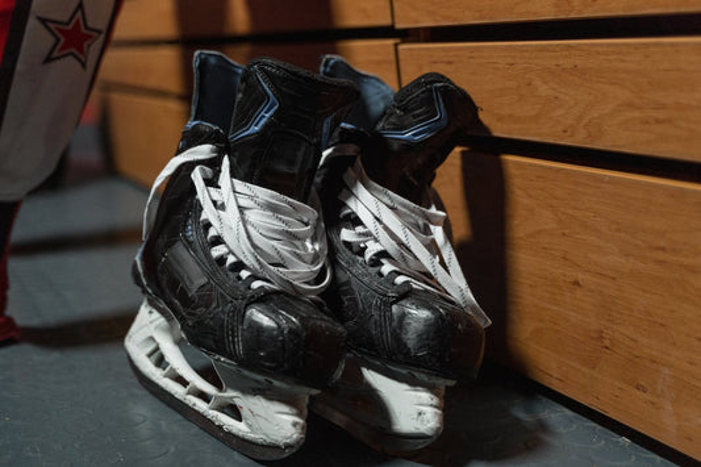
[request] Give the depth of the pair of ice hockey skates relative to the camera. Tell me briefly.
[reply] Around 84.1 centimeters.
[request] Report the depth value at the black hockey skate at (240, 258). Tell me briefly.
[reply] Estimated at 83.1 centimeters.
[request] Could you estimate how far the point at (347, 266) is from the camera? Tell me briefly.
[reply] Somewhere near 86.7 centimeters.
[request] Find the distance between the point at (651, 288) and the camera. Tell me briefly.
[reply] Roughly 80.8 centimeters from the viewpoint.
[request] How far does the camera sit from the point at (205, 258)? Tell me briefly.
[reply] It's roughly 84.4 centimeters from the lens.
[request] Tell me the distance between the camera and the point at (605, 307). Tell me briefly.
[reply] Around 84.6 centimeters.
